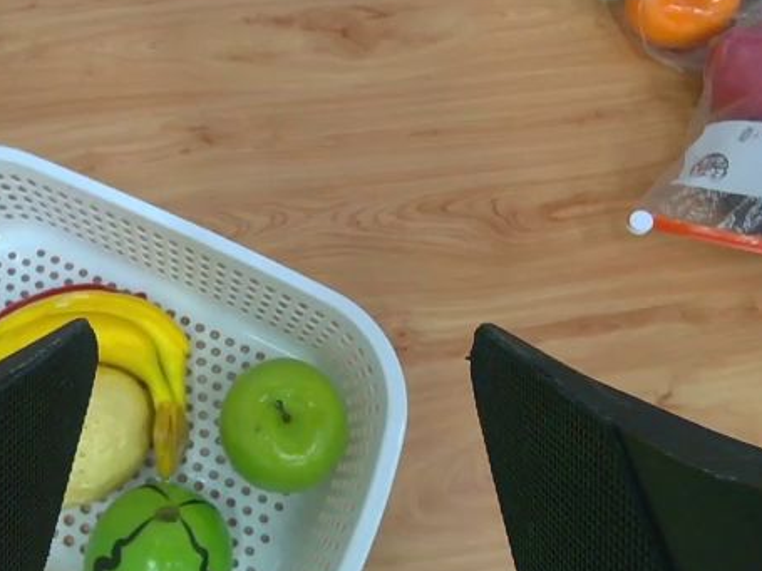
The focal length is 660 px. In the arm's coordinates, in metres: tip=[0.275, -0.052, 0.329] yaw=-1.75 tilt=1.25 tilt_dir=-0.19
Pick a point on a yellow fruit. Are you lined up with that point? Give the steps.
Yellow fruit: pixel (114, 441)
Spot straight below the gripper: (269, 443)
Error right in the image ≈ -0.090 m
Error up in the image ≈ 0.001 m
Image right, in the arm's axes = (cos(yaw), sin(yaw)) = (cos(-1.75), sin(-1.75)) = (-0.178, -0.984)
Image up, in the arm's axes = (-sin(yaw), cos(yaw)) = (0.984, -0.178)
Move = error right × image right + error up × image up = -0.090 × (-0.178, -0.984) + 0.001 × (0.984, -0.178) = (0.017, 0.088) m
New position = tip + move = (0.275, -0.052) + (0.017, 0.088) = (0.292, 0.036) m
Distance to move = √(0.017² + 0.088²) = 0.090 m
Lined up (within 0.02 m)? 0.090 ≥ 0.02, so no
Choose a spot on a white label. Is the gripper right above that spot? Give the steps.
White label: pixel (747, 158)
Spot straight below the gripper: (269, 443)
Error right in the image ≈ 0.324 m
Error up in the image ≈ 0.188 m
Image right, in the arm's axes = (cos(yaw), sin(yaw)) = (cos(-1.75), sin(-1.75)) = (-0.178, -0.984)
Image up, in the arm's axes = (-sin(yaw), cos(yaw)) = (0.984, -0.178)
Move = error right × image right + error up × image up = 0.324 × (-0.178, -0.984) + 0.188 × (0.984, -0.178) = (0.127, -0.352) m
New position = tip + move = (0.275, -0.052) + (0.127, -0.352) = (0.402, -0.404) m
Distance to move = √(0.127² + (-0.352)²) = 0.374 m
Lined up (within 0.02 m)? 0.374 ≥ 0.02, so no
